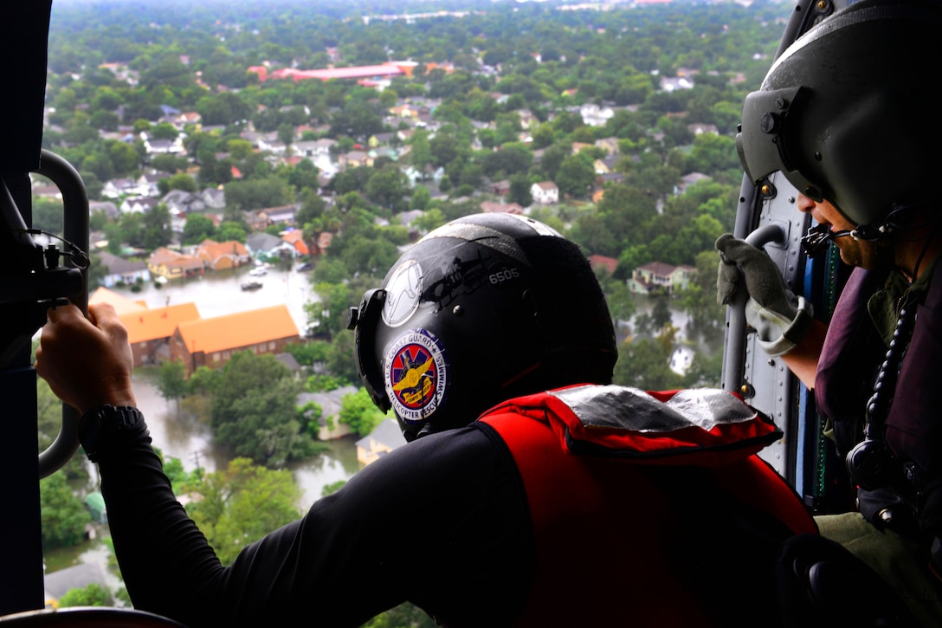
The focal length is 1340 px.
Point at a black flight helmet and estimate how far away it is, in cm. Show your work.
Position in the image: (481, 321)
Endpoints: (357, 363), (596, 284)
Size in the image = √((596 - 357)² + (363 - 284)²) = 252 px
True size ≈ 28.1 cm
Depth = focal length × true size / size in the image = 1340 × 28.1 / 252 = 149.4 cm
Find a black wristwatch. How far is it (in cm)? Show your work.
Position in the image: (106, 424)
Endpoints: (78, 438), (139, 411)
Size in the image = √((139 - 78)² + (438 - 411)²) = 67 px
True size ≈ 6.7 cm
Depth = focal length × true size / size in the image = 1340 × 6.7 / 67 = 134.0 cm
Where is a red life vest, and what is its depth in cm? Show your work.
Position in the image: (627, 499)
Endpoints: (536, 541), (777, 428)
Size in the image = √((777 - 536)² + (541 - 428)²) = 266 px
True size ≈ 24.0 cm
Depth = focal length × true size / size in the image = 1340 × 24.0 / 266 = 120.9 cm
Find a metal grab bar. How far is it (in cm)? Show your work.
Position in the image: (81, 299)
Endpoints: (59, 469), (70, 166)
Size in the image = √((70 - 59)² + (469 - 166)²) = 303 px
True size ≈ 32.7 cm
Depth = focal length × true size / size in the image = 1340 × 32.7 / 303 = 144.6 cm
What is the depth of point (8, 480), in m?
1.409
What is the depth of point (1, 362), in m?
1.336
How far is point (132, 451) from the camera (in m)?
1.319
